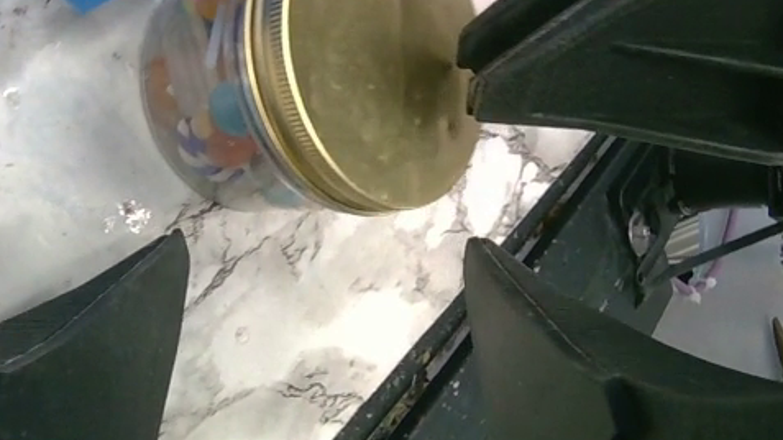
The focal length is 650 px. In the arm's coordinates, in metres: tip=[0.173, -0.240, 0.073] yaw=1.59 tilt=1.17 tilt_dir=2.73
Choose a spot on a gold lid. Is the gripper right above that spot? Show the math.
Gold lid: pixel (360, 10)
Spot straight below the gripper: (181, 251)
Error right in the image ≈ 0.007 m
Error up in the image ≈ 0.058 m
Image right, in the arm's axes = (cos(yaw), sin(yaw)) = (cos(1.59), sin(1.59)) = (-0.019, 1.000)
Image up, in the arm's axes = (-sin(yaw), cos(yaw)) = (-1.000, -0.019)
Move = error right * image right + error up * image up = 0.007 * (-0.019, 1.000) + 0.058 * (-1.000, -0.019) = (-0.058, 0.006) m
Target = tip + move = (0.173, -0.240) + (-0.058, 0.006) = (0.115, -0.234) m
Length of the move = sqrt((-0.058)^2 + 0.006^2) = 0.058 m
Lined up (within 0.02 m)? 0.058 >= 0.02, so no
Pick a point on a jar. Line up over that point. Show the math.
Jar: pixel (306, 87)
Spot straight below the gripper: (181, 251)
Error right in the image ≈ -0.009 m, after correcting for the viewing angle (in raw pixels, the point is right of the landing spot)
Error up in the image ≈ 0.036 m
Image right, in the arm's axes = (cos(yaw), sin(yaw)) = (cos(1.59), sin(1.59)) = (-0.019, 1.000)
Image up, in the arm's axes = (-sin(yaw), cos(yaw)) = (-1.000, -0.019)
Move = error right * image right + error up * image up = -0.009 * (-0.019, 1.000) + 0.036 * (-1.000, -0.019) = (-0.036, -0.010) m
Target = tip + move = (0.173, -0.240) + (-0.036, -0.010) = (0.137, -0.250) m
Length of the move = sqrt((-0.036)^2 + (-0.010)^2) = 0.037 m
Lined up before the move (within 0.02 m)? 0.037 >= 0.02, so no
